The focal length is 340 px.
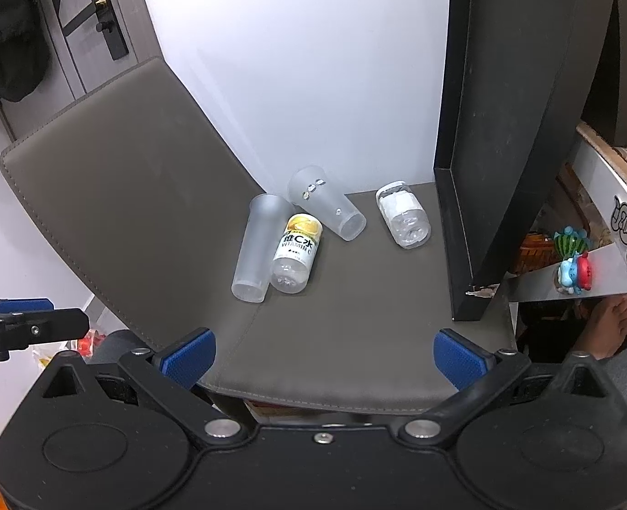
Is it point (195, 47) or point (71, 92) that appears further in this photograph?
point (71, 92)

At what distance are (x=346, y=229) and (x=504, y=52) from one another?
0.39 metres

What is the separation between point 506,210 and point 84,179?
0.50m

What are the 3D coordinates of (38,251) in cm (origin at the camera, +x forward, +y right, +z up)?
(96.0, -102.1, 1.4)

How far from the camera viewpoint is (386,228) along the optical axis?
61.3 centimetres

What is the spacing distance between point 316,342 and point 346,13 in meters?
0.54

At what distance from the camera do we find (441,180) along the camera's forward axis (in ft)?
2.09

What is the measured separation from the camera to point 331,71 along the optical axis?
1.846ft

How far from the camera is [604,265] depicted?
0.665 ft

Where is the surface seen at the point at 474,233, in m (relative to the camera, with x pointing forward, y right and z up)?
(0.473, 0.242, 0.033)

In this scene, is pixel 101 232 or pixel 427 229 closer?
pixel 101 232

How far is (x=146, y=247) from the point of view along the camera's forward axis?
0.45m

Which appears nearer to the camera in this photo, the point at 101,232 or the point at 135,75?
the point at 101,232

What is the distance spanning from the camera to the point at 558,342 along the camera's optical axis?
1.765ft

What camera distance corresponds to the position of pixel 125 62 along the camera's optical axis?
0.60m

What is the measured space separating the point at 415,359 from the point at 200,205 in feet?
1.39

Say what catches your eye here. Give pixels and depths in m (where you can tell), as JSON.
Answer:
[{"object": "grey chair seat", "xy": [337, 336], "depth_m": 0.476}, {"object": "small clear bottle", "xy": [403, 220]}, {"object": "vitamin water bottle", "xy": [296, 253]}, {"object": "black tray", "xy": [510, 130], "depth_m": 0.328}, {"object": "tall cup", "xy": [261, 249], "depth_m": 0.579}]

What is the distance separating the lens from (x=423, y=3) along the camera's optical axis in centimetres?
43.5
